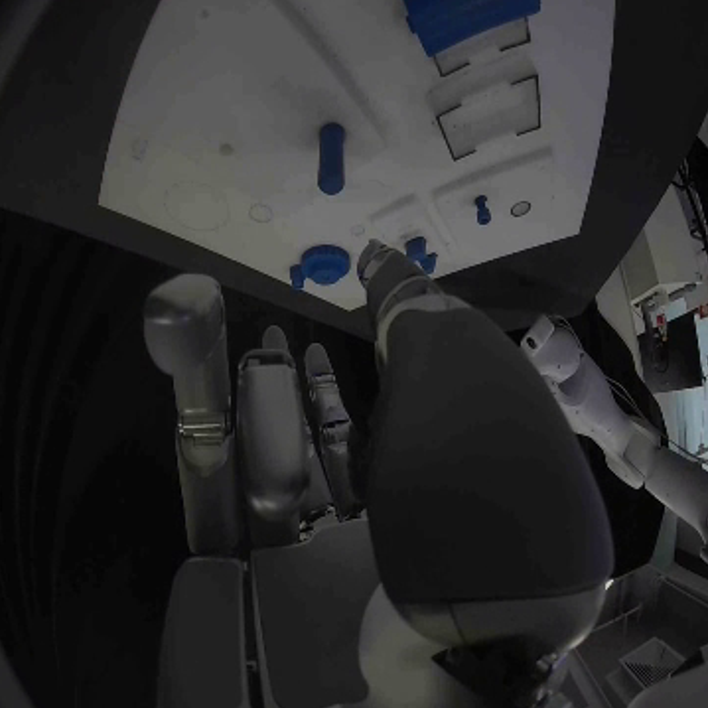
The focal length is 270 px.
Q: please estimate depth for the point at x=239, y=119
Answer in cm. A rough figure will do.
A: Roughly 14 centimeters from the viewpoint.
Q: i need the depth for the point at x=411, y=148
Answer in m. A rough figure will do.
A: 0.18 meters.
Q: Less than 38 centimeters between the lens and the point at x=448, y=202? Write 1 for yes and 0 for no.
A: 1
